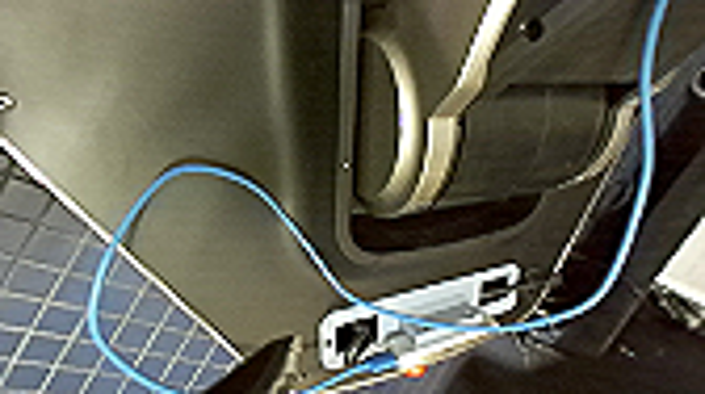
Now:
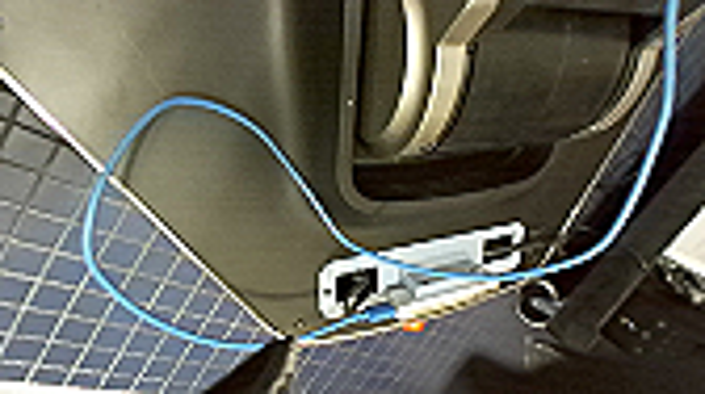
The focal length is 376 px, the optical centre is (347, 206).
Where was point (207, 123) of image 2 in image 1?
[211, 187]
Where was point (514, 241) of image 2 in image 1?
[509, 282]
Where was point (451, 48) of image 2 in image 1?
[442, 120]
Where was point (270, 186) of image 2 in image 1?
[270, 243]
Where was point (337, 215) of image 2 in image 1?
[337, 269]
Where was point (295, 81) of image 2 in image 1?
[294, 143]
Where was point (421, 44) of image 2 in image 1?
[414, 117]
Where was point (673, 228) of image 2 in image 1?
[664, 253]
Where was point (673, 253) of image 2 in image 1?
[664, 278]
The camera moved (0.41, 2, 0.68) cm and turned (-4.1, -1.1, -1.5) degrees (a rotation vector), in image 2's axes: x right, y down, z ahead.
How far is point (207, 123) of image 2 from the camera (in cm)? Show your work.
Match in image 1: (211, 187)
Lens distortion: small
Corrected for the turn = (211, 187) rotated by (4.1, 1.1, 1.5) degrees = (219, 157)
Shift in y = 157 - 123 = 34 px
Pixels from centre = 157 - 206 = -49 px
Depth = (focal length × move down - pixels from centre × move ahead) / shift = (376 × 2 - (-49) × 0.68) / 34 = (752 - (-33.32)) / 34 = 785.32 / 34 = 23.1 cm
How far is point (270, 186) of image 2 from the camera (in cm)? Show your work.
Match in image 1: (270, 243)
Lens distortion: small
Corrected for the turn = (270, 243) rotated by (4.1, 1.1, 1.5) degrees = (277, 214)
Shift in y = 214 - 186 = 28 px
Pixels from centre = 214 - 206 = 8 px
Depth = (focal length × move down - pixels from centre × move ahead) / shift = (376 × 2 - 8 × 0.68) / 28 = (752 - 5.44) / 28 = 746.56 / 28 = 26.7 cm
